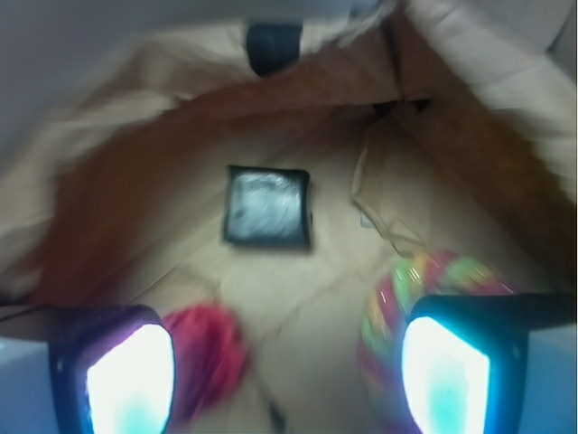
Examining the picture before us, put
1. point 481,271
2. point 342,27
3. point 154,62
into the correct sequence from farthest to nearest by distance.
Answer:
point 481,271 > point 154,62 > point 342,27

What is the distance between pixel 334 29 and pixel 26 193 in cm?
11.0

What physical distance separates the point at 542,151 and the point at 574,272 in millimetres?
105

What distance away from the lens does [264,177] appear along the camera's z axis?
15.8cm

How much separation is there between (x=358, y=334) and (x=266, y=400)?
0.058m

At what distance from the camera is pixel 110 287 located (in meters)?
0.173

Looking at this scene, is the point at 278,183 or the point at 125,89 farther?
the point at 278,183

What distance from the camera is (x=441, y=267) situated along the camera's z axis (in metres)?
0.140

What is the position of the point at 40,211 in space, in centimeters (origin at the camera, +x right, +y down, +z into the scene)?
(-8.0, -0.4, 9.7)

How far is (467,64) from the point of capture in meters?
0.070

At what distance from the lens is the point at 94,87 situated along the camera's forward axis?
10.3 centimetres

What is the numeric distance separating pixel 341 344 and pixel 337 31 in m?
0.139

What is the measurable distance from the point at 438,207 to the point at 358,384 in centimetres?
10.3

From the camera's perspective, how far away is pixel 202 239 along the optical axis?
17.8 centimetres

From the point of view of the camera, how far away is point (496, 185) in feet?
0.490

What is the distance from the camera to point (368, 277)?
16.0 centimetres

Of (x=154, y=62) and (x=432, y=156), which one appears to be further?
(x=432, y=156)

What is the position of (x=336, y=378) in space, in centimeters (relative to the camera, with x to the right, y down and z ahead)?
(3.2, 8.0, 14.9)

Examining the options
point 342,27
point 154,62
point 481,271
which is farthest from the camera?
point 481,271

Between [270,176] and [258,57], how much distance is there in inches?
2.92

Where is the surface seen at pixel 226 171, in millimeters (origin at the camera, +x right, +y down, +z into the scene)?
(-28, -29, 175)

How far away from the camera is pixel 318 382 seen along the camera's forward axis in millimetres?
150

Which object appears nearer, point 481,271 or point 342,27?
point 342,27
